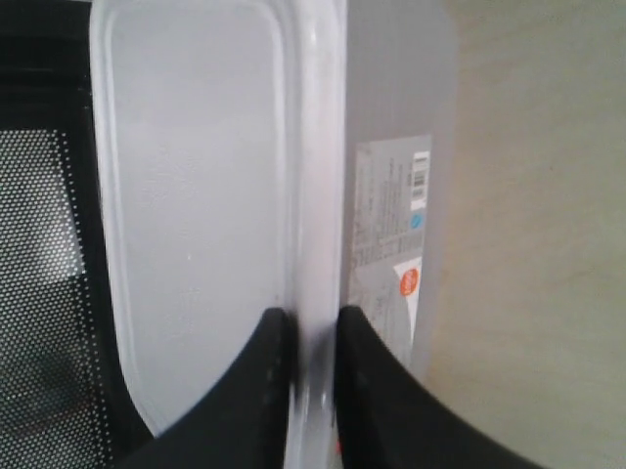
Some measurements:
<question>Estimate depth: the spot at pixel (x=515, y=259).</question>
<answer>about 129 mm</answer>
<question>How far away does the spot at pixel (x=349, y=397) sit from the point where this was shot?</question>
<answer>about 91 mm</answer>
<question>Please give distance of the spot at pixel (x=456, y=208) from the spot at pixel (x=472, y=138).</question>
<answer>about 22 mm</answer>
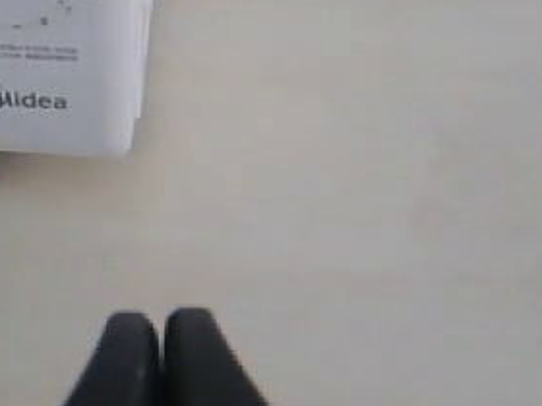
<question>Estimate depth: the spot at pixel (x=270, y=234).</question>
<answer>about 378 mm</answer>
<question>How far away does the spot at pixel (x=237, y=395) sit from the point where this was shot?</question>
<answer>about 96 mm</answer>
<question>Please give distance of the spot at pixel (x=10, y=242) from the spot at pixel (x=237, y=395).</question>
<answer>about 281 mm</answer>
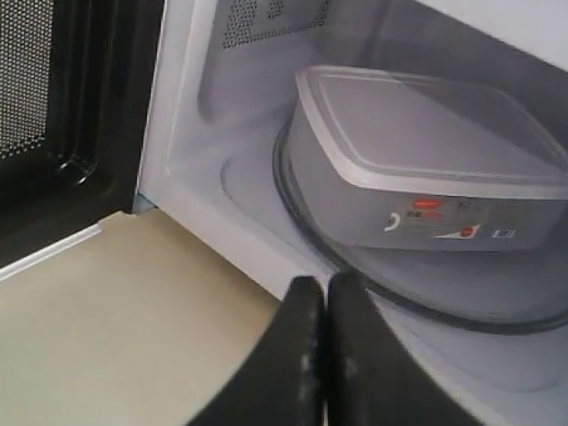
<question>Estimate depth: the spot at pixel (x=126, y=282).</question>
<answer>about 397 mm</answer>
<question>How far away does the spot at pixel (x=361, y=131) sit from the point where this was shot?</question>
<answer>about 383 mm</answer>
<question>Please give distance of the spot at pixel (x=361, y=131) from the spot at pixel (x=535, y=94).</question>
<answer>about 202 mm</answer>
